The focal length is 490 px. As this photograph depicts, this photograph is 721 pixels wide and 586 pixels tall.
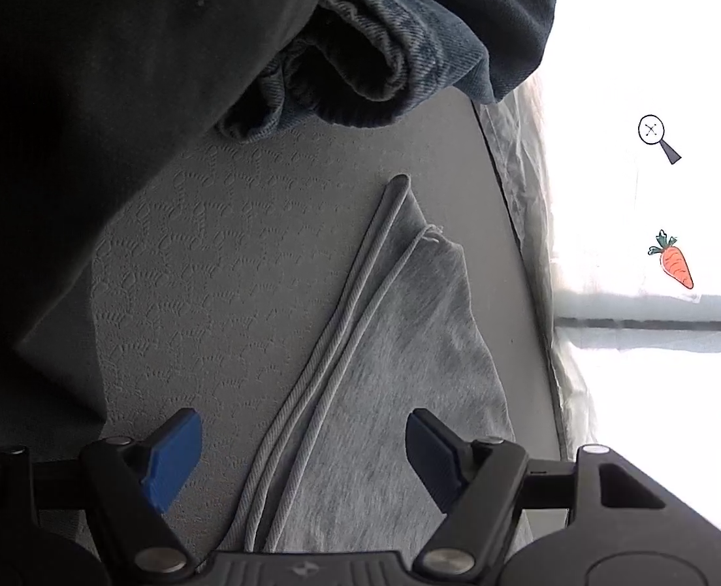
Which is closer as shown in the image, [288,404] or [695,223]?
[288,404]

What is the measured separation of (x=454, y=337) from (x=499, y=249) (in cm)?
15.9

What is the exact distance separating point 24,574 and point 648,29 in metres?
0.46

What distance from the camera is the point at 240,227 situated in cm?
19.0

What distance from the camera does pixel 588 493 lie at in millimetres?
75

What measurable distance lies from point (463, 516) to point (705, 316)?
1.688 feet

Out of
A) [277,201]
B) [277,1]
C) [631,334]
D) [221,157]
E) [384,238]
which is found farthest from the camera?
[631,334]

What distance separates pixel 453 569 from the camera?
0.06m

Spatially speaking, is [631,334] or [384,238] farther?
[631,334]

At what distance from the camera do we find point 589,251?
18.70 inches

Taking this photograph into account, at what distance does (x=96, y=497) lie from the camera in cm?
7.0

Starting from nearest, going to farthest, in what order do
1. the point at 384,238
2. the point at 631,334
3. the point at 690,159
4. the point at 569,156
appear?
1. the point at 384,238
2. the point at 690,159
3. the point at 569,156
4. the point at 631,334

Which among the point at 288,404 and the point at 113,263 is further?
the point at 288,404

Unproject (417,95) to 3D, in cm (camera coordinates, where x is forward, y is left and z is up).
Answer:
(15.3, -2.0, 6.5)

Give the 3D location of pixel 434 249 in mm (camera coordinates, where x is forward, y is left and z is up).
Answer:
(273, -42, 25)

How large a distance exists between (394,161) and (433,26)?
0.14m

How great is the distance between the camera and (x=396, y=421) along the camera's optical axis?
28.3 cm

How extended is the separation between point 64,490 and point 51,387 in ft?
0.16

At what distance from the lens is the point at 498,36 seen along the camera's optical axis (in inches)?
8.78

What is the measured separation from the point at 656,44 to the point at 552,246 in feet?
0.80

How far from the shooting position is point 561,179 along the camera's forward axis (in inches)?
17.55

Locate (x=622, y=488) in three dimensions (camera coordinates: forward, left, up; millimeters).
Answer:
(79, -52, -37)

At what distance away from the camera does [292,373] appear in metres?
0.21
